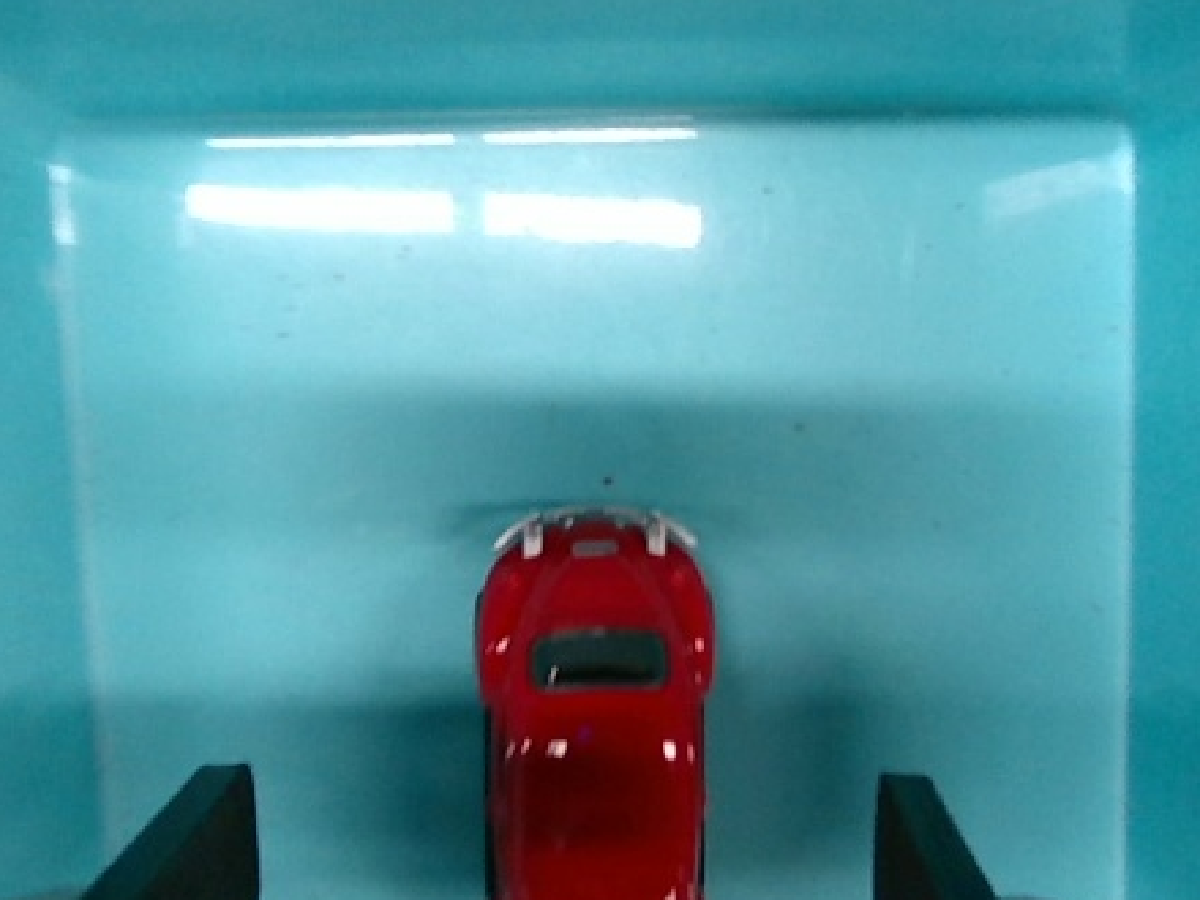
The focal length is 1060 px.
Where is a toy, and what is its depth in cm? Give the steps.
Location: (593, 615)
Endpoints: (489, 785), (702, 785)
Span in pixels = 702 − 489 = 213 px
Physical span ≈ 3.8 cm
Distance from the camera = focal length × physical span / span in pixels = 1060 × 3.8 / 213 = 18.9 cm
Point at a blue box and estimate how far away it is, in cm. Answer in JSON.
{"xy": [994, 222], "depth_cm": 22.1}
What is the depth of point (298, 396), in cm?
21.2
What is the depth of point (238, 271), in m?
0.21
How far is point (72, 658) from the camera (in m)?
0.21
